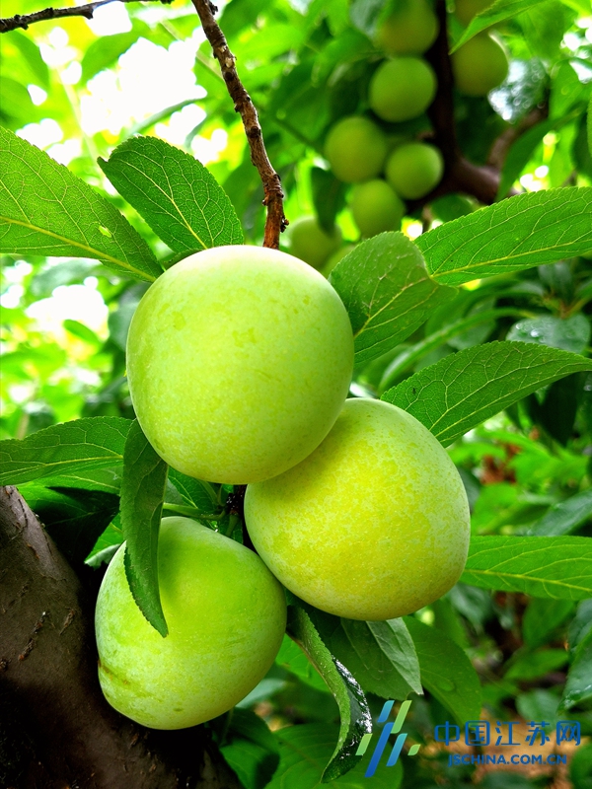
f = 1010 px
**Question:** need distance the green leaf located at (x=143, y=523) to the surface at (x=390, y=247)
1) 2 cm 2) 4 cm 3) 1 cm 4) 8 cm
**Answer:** 4)

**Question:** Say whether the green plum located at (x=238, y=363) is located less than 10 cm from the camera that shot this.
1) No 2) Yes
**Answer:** 1)

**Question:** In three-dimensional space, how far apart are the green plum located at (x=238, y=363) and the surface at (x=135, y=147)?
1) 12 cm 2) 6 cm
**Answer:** 2)

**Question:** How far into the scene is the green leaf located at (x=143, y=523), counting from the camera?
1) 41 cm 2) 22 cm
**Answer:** 2)

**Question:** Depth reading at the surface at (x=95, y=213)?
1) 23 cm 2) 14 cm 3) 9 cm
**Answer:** 1)

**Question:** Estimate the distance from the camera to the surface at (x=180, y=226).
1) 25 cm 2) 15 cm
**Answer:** 1)

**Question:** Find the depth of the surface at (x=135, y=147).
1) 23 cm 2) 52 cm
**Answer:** 1)

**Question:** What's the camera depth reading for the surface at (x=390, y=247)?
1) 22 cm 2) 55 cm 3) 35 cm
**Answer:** 1)

